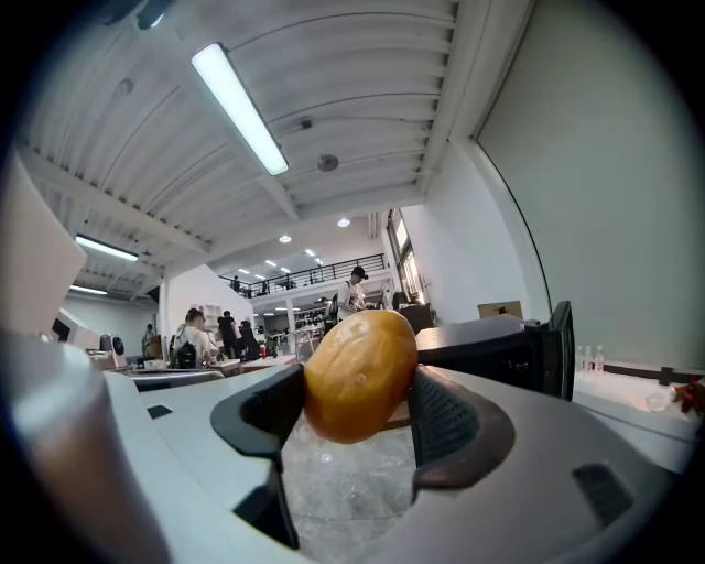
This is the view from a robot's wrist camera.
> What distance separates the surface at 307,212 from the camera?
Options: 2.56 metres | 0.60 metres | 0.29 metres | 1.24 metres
2.56 metres
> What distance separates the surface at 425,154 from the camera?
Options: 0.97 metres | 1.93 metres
1.93 metres
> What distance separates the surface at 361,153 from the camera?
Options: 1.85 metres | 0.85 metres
1.85 metres
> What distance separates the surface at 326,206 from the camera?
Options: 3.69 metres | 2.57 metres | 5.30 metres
2.57 metres
